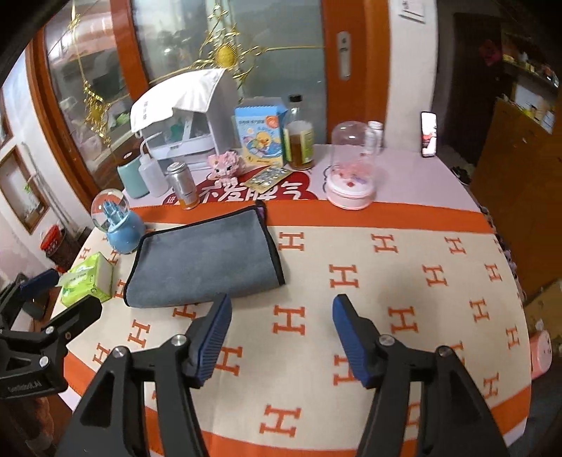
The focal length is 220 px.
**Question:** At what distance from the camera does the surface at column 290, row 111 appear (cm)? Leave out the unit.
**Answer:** 44.4

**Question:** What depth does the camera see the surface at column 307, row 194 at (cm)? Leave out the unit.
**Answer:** 48.2

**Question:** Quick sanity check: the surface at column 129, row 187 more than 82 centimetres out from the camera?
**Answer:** No

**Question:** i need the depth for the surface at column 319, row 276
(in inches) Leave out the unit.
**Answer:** 13.5

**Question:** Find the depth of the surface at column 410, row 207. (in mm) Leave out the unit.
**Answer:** 426

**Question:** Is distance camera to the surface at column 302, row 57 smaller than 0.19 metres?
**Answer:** No

